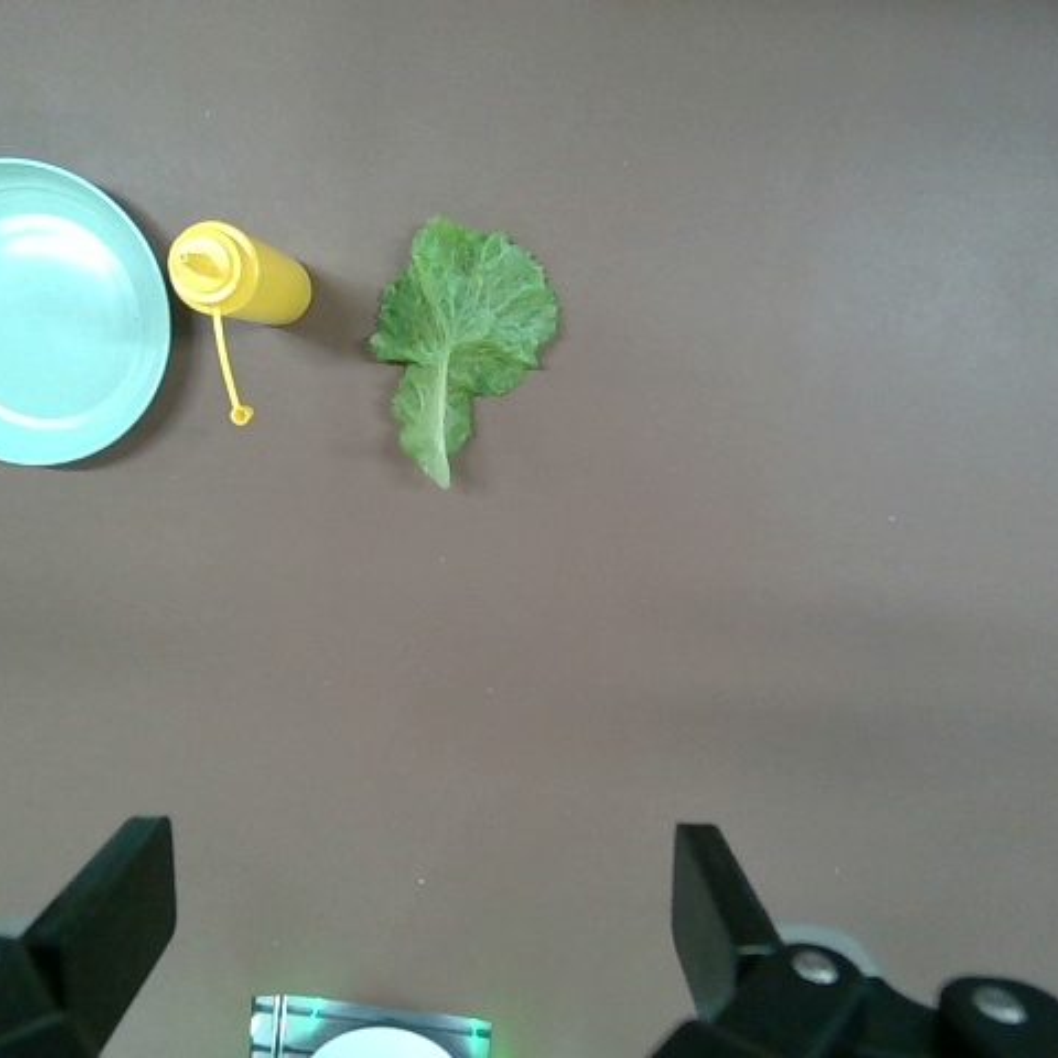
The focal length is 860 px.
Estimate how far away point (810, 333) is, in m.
0.584
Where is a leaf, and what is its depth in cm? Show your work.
Location: (470, 309)
Opposite edges: (393, 412), (517, 246)
Size in the image = √((517 − 393)² + (412 − 246)²) = 207 px
Physical size ≈ 13.8 cm
Depth = focal length × physical size ÷ size in the image = 860 × 13.8 ÷ 207 = 57.3 cm
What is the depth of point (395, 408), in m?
0.582
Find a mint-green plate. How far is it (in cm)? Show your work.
Location: (20, 285)
Opposite edges: (22, 159), (22, 463)
Size in the image = 463 − 159 = 304 px
Physical size ≈ 20.0 cm
Depth = focal length × physical size ÷ size in the image = 860 × 20.0 ÷ 304 = 56.6 cm
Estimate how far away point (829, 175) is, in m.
0.563
